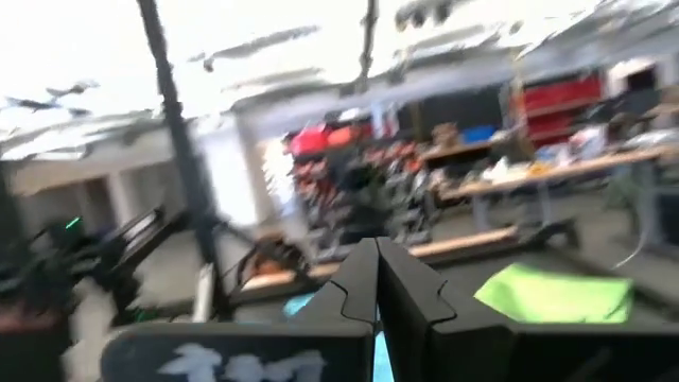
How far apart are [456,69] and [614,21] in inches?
73.61

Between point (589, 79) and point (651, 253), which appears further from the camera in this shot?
point (589, 79)

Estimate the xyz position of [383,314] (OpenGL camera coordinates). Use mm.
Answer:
(11, -32, -89)

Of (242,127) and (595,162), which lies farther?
(242,127)

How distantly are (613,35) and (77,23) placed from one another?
5.764 meters

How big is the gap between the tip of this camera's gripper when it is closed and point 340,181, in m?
0.550

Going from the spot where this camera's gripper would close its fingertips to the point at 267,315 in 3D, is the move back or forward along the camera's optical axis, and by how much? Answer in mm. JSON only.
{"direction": "forward", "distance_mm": 582}

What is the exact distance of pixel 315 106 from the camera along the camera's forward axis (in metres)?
4.525

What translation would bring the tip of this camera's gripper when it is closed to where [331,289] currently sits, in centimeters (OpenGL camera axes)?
(-1.2, -0.1, 3.9)

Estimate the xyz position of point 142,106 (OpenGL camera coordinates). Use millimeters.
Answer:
(-2601, 1143, -4490)

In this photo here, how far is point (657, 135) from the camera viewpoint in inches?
90.36

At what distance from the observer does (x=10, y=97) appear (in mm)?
3803

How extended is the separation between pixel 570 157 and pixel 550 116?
2134mm

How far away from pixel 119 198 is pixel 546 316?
5.141 meters

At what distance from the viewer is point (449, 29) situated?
4088 millimetres

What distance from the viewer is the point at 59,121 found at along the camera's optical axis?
4.262 m

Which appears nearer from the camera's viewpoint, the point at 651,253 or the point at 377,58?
the point at 651,253

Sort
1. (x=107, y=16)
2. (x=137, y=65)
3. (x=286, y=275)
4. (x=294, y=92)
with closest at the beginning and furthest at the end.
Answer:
(x=286, y=275)
(x=107, y=16)
(x=137, y=65)
(x=294, y=92)

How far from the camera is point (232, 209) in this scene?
4.651 meters

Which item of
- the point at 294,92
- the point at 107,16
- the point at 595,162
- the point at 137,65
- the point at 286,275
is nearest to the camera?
the point at 286,275

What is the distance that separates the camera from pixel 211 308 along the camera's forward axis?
759 millimetres

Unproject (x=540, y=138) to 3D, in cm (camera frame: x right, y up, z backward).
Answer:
(243.2, 67.0, -415.3)

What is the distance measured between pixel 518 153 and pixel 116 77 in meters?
4.304

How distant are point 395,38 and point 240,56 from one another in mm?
1881

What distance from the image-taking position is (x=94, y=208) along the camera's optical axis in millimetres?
4455

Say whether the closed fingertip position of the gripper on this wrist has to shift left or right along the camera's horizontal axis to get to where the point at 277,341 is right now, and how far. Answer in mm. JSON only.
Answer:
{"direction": "left", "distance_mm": 17}

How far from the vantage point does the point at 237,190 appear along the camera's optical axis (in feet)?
15.154
